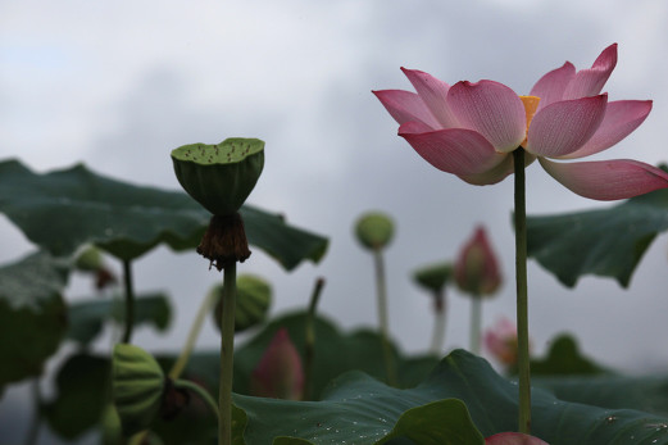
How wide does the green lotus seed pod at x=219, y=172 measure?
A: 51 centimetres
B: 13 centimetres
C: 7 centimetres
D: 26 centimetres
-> C: 7 centimetres
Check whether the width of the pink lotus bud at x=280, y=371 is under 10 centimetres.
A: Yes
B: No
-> A: Yes
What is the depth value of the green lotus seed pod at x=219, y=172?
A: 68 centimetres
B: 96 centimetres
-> B: 96 centimetres
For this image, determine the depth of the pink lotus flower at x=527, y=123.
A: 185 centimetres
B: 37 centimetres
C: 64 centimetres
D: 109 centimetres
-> D: 109 centimetres
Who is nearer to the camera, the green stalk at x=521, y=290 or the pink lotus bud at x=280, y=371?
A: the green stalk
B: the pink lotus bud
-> A: the green stalk
